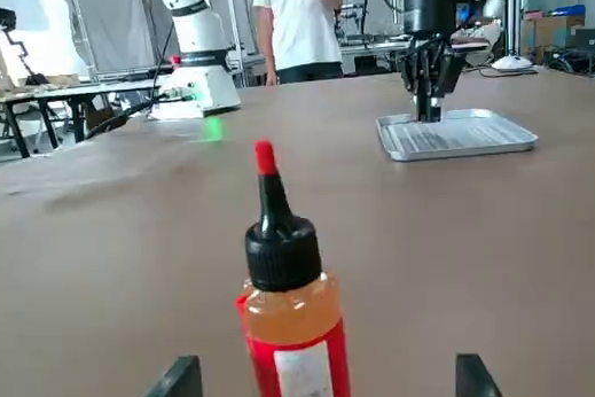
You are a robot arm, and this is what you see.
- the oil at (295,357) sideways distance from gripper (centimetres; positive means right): -1
